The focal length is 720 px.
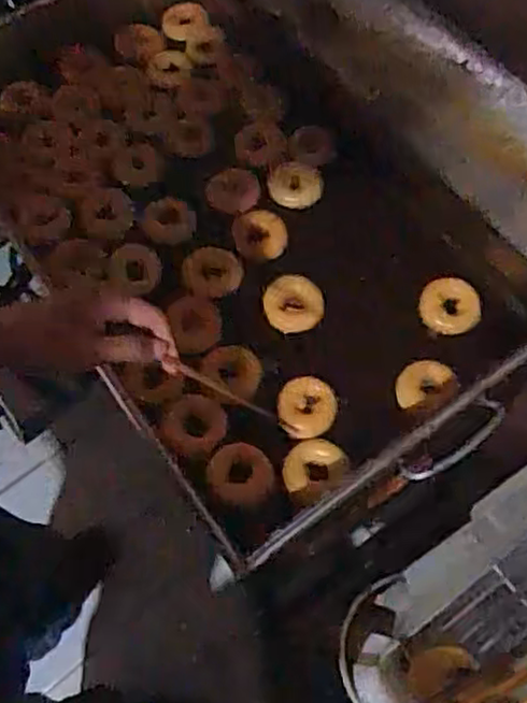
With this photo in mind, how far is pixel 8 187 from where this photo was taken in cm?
96.3

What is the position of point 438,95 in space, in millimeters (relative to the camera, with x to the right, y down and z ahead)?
(222, -327, 893)

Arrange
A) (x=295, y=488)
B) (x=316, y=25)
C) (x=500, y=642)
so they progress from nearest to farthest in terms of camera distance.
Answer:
(x=500, y=642) → (x=295, y=488) → (x=316, y=25)

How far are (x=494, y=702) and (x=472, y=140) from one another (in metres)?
0.613

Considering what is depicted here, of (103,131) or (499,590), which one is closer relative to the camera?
(499,590)

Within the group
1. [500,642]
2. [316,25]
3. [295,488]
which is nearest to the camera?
[500,642]

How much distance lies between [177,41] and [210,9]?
7.1cm

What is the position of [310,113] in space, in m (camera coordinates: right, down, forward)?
(0.067, -0.340, 1.005)

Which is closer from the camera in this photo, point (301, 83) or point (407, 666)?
point (407, 666)

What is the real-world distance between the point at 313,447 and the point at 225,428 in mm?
104

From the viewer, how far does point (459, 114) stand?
0.876 meters

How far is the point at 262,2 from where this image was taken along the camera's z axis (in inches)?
38.64

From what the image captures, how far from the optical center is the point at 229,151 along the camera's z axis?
988 mm

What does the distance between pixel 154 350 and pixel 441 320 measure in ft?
1.510

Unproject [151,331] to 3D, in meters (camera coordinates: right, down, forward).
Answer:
(-0.088, -0.016, 0.564)

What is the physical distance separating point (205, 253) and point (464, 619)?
1.772 ft

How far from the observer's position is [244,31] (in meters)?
1.010

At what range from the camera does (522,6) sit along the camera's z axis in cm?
78.0

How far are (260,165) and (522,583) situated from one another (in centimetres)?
61.6

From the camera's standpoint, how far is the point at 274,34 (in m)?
0.990

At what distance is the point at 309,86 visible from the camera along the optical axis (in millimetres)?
993

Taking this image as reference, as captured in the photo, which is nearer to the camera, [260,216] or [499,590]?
[499,590]

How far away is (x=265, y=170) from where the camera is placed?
38.89 inches
